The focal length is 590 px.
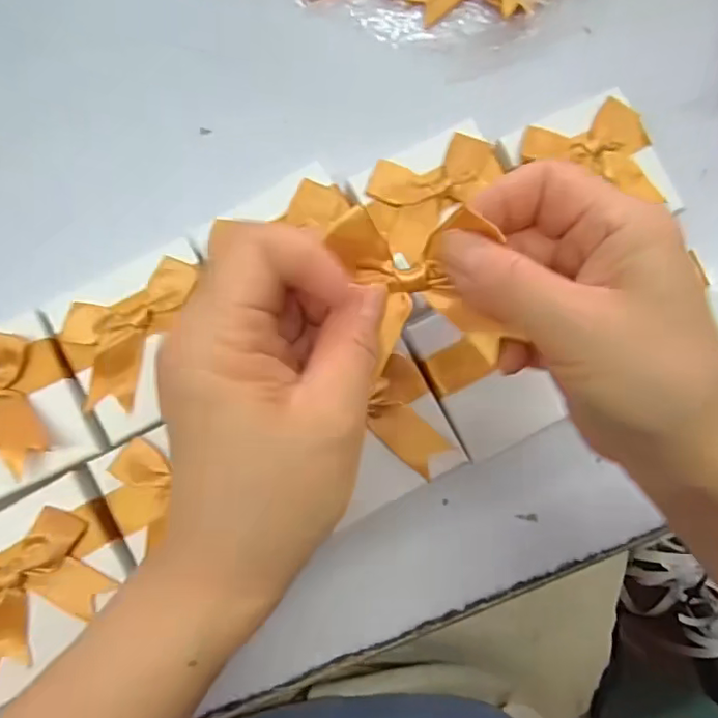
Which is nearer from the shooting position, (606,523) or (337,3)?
(606,523)

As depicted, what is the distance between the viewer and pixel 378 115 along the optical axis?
0.319 metres

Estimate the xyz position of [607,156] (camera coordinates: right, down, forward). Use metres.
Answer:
(0.119, -0.096, 0.284)

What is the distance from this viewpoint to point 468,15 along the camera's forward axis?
12.73 inches

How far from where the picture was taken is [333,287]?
0.586 feet

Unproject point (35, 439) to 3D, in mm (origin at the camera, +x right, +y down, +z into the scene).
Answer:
(-135, 34, 250)

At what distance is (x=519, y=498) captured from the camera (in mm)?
286

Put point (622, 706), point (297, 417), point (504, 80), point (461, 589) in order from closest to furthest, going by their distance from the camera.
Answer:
point (297, 417)
point (461, 589)
point (504, 80)
point (622, 706)

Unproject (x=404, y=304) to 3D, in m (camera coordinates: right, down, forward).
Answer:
(0.016, -0.018, 0.200)

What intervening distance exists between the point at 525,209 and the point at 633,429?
0.077 m

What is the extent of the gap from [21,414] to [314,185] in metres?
0.161

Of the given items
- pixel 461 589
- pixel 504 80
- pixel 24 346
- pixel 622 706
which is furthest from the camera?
pixel 622 706

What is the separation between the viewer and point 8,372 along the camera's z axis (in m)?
0.252

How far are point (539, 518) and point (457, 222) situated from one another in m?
0.165

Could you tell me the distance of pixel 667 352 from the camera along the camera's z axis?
0.528 ft

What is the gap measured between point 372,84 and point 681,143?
0.169 m

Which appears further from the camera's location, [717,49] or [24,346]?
[717,49]

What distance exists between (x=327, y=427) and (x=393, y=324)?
0.053 meters

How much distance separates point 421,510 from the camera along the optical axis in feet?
0.931

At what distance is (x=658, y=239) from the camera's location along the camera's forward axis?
172 millimetres

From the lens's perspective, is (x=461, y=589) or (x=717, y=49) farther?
(x=717, y=49)

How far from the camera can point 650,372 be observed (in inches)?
6.38

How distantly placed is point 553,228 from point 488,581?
0.573ft
